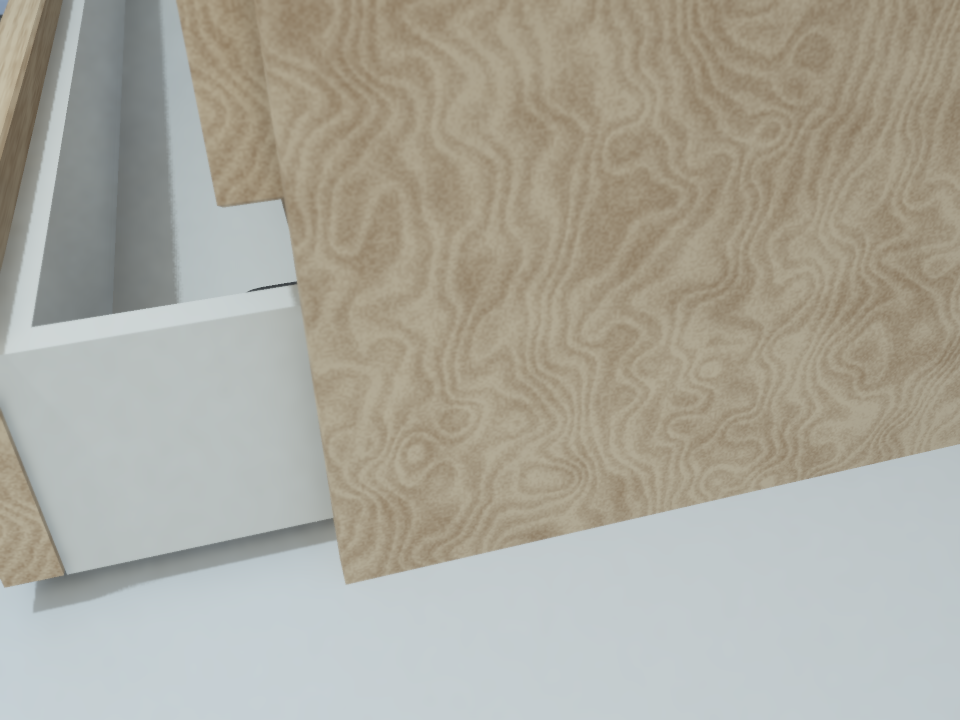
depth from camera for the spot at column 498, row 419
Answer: 20.1 cm.
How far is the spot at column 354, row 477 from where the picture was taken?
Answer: 19.9 cm.
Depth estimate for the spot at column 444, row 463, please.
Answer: 20.4 cm.
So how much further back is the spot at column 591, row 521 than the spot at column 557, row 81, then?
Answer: 6.5 cm.
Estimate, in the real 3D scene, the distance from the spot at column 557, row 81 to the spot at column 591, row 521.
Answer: 10.7 cm.
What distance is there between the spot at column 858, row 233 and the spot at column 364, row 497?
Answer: 11.6 cm.
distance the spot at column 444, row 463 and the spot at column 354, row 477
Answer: 1.9 cm.
